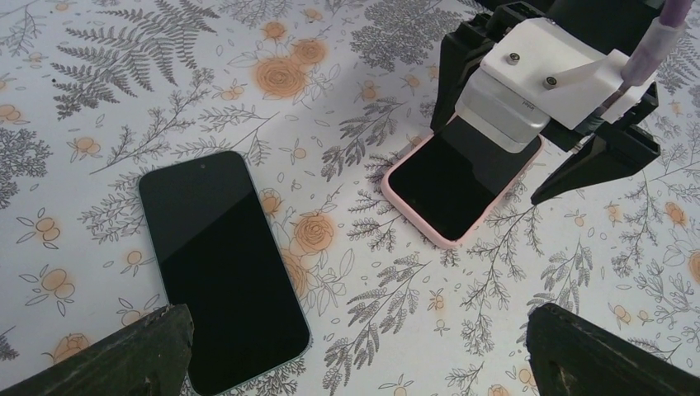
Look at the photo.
Query: If the gripper pushed the bare dark phone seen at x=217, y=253 sideways away from itself, which way would the bare dark phone slide, left or right, from the camera's view?
Result: left
Query: If arms enter from the left and right edges of the photo and the nearer arm always does the grasp, should the right arm take the bare dark phone?
Result: no
